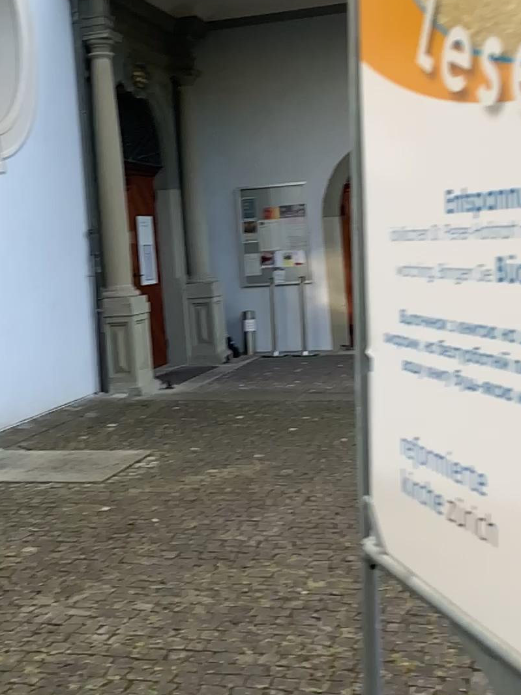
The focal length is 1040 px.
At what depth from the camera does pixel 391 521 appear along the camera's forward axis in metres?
1.09

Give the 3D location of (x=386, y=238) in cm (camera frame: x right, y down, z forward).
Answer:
(13, -11, 105)

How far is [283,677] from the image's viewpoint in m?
3.38

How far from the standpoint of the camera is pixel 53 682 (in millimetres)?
3452

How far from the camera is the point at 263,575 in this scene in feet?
14.7

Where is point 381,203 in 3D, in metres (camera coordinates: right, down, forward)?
(0.12, -0.15, 1.05)

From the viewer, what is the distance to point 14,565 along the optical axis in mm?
4883

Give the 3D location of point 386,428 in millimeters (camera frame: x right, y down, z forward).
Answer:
(130, 83, 1089)

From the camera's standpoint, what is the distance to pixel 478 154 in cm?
89

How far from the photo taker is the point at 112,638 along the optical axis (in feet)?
12.6

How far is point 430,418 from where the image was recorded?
3.28 ft

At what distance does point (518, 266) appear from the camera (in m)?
0.84
